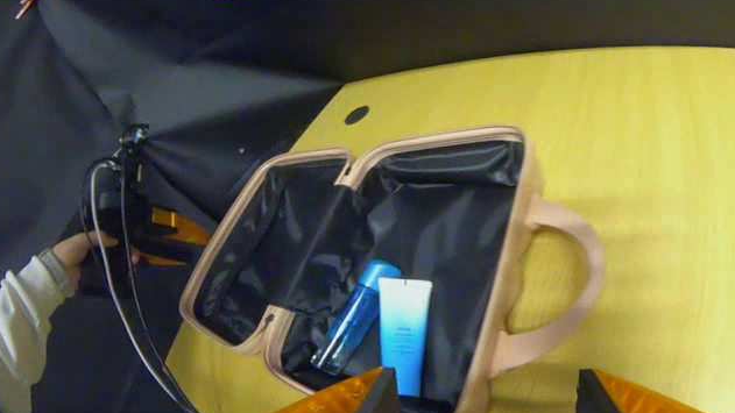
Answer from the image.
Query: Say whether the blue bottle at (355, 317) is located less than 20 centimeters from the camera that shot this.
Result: Nope
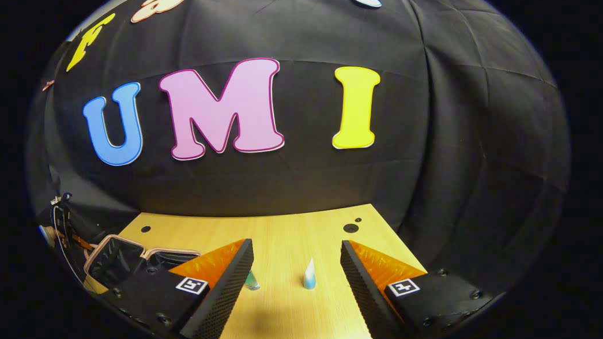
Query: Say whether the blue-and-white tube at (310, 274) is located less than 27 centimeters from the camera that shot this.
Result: Nope
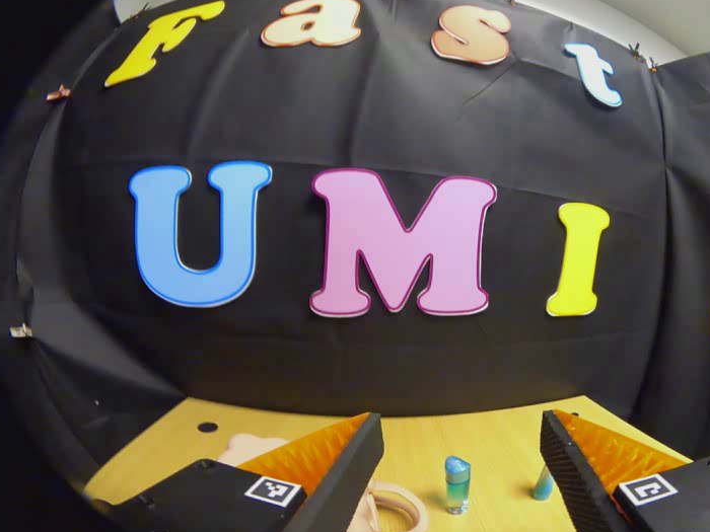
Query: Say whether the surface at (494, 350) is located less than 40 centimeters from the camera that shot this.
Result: Nope
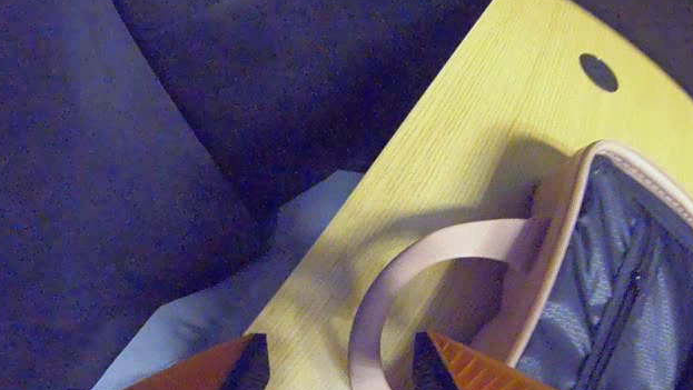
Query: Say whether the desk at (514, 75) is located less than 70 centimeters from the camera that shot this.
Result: Yep
